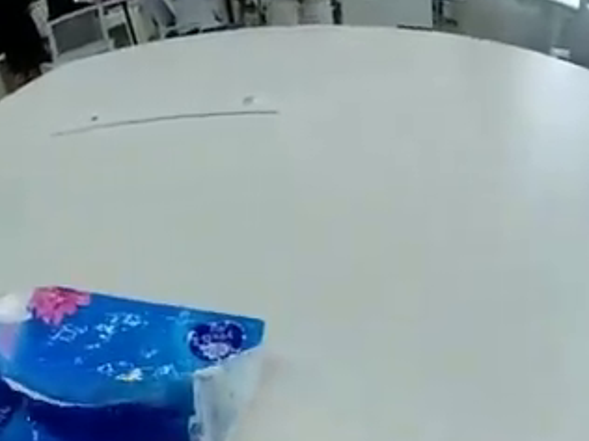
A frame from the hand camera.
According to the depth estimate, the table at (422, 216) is 0.240 m from the camera.
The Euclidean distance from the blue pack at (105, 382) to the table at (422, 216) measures 0.200 m.
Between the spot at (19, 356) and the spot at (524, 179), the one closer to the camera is the spot at (19, 356).
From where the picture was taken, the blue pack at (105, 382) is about 0.123 m away.
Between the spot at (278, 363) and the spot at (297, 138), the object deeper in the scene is the spot at (297, 138).
